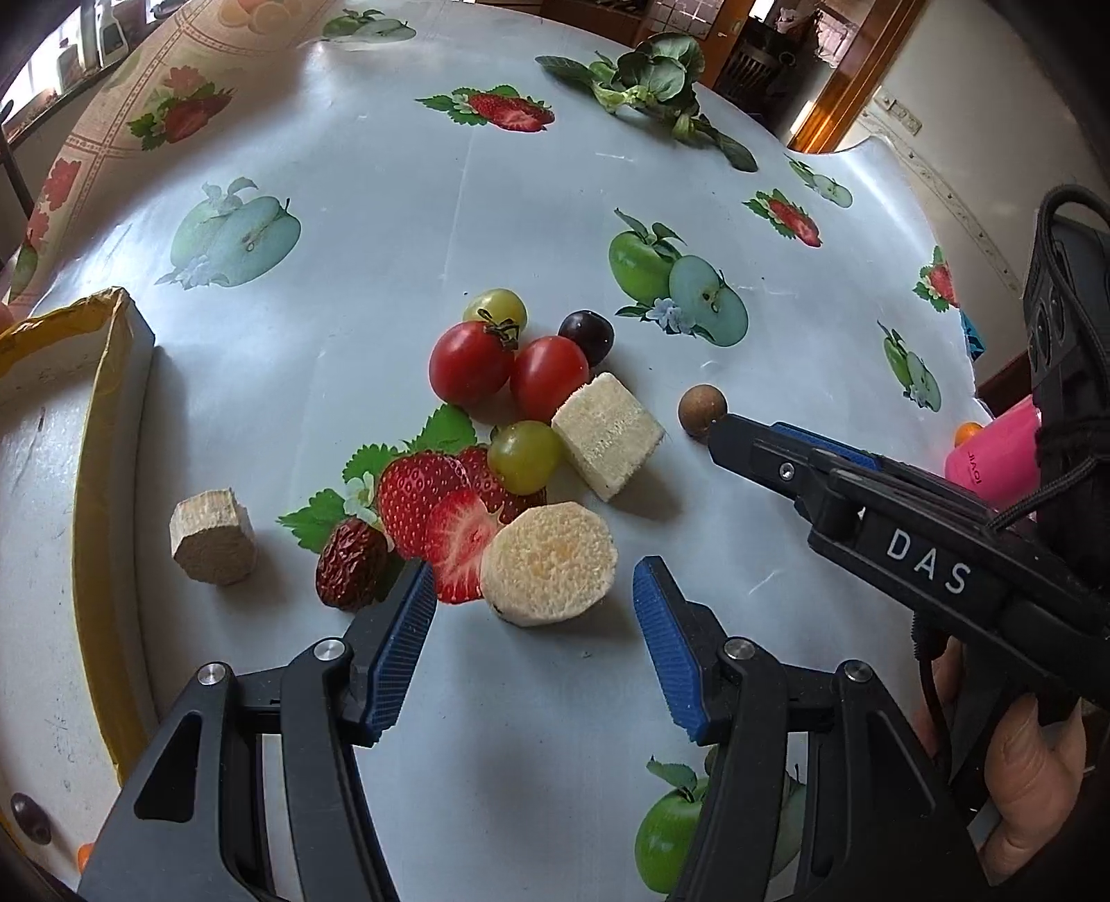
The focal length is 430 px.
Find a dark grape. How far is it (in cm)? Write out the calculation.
Position in the image: (587, 335)
Edge pixels: (570, 313), (608, 353)
Span in pixels = sqrt((608 - 570)^2 + (353 - 313)^2) = 55 px
Actual span ≈ 2.2 cm
Distance = focal length * actual span / span in pixels = 430 * 2.2 / 55 = 17.2 cm
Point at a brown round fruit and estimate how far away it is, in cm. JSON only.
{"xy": [703, 410], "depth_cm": 16.9}
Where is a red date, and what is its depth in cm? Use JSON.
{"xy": [351, 564], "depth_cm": 11.6}
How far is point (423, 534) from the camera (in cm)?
14.2
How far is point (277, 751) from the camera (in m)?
0.099
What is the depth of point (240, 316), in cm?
15.6
